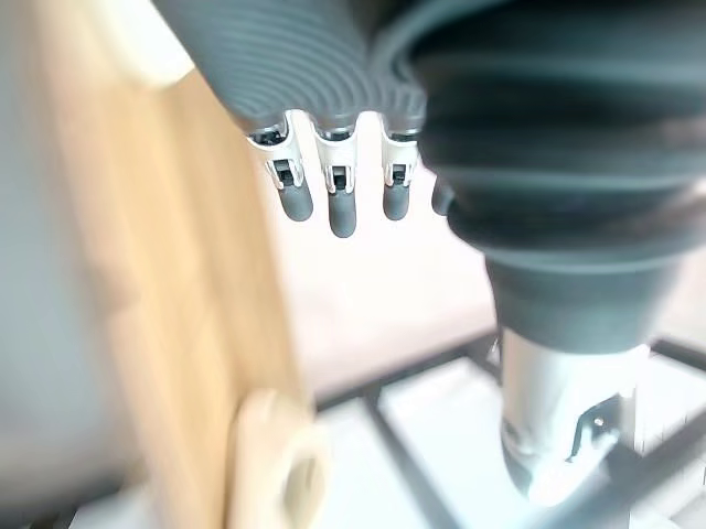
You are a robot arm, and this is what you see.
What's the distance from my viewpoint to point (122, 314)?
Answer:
17.3 centimeters.
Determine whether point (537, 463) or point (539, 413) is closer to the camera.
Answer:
Point (539, 413).
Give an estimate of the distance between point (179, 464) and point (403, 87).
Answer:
19.2 centimeters.
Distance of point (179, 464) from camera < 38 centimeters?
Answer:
Yes.
